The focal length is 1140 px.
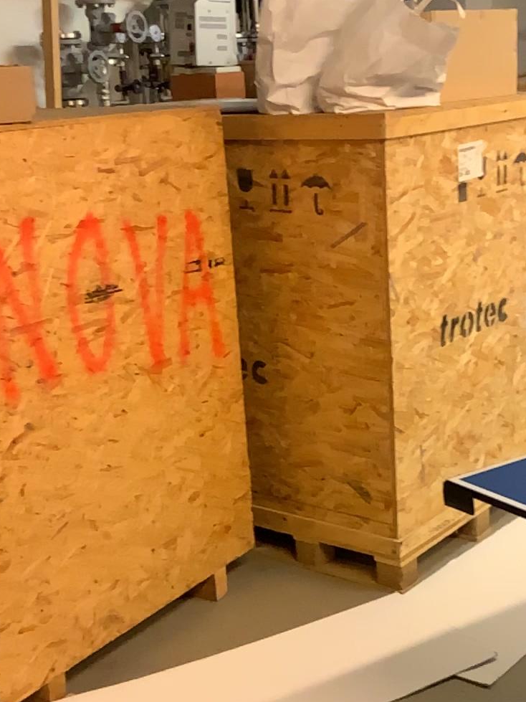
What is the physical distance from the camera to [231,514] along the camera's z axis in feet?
11.1

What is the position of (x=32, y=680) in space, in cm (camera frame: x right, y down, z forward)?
(-57, 81, 281)

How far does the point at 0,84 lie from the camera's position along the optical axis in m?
2.59

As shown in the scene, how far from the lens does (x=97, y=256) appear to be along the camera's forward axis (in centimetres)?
282

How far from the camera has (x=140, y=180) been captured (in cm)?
292

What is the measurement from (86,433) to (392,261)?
980mm

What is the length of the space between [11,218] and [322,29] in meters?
1.06

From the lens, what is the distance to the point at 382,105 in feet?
10.1

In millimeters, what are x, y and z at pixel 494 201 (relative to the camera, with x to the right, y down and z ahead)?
(715, -459, 3510)

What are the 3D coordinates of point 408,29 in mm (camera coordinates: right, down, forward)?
(385, -842, 3030)

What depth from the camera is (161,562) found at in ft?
10.2

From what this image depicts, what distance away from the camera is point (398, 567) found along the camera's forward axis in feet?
11.1

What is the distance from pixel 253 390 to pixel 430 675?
3.62 ft

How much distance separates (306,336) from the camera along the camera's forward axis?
336 centimetres

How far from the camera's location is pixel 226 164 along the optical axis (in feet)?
11.0

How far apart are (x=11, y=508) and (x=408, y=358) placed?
122 cm
